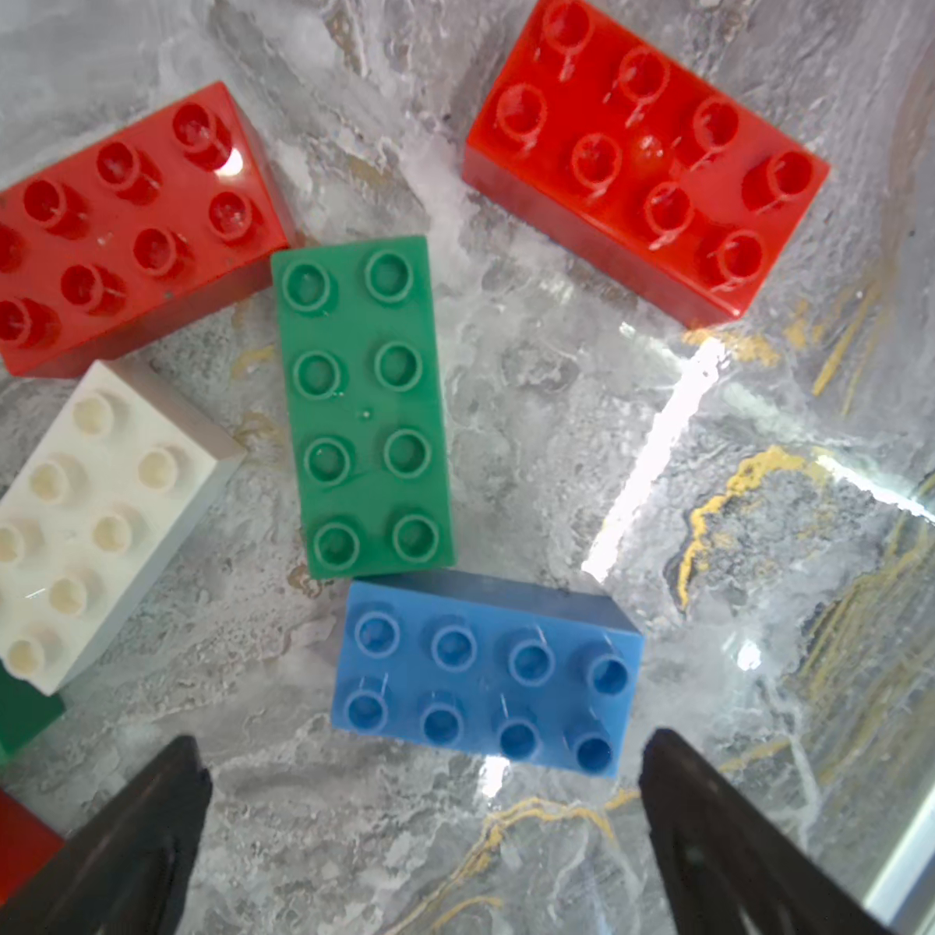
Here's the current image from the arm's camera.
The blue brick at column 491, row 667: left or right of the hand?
Right.
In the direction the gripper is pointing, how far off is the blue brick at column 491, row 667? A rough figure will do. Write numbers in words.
Two centimetres.
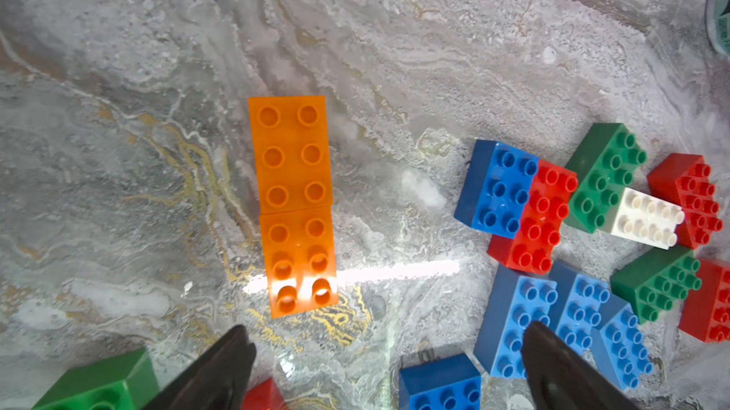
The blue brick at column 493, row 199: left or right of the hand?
Right.
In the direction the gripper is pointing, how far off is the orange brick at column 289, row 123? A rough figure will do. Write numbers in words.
Six centimetres.
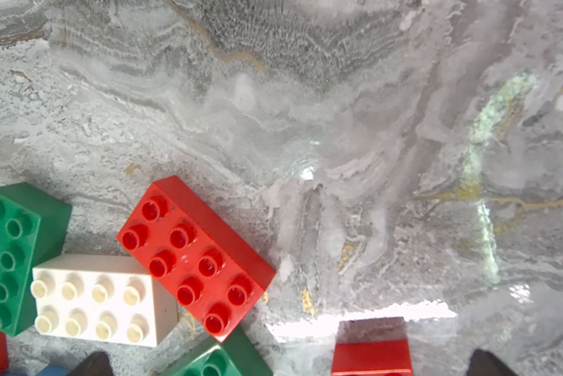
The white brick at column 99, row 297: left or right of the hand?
Left.
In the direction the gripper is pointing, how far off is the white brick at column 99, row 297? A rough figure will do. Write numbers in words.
Six centimetres.
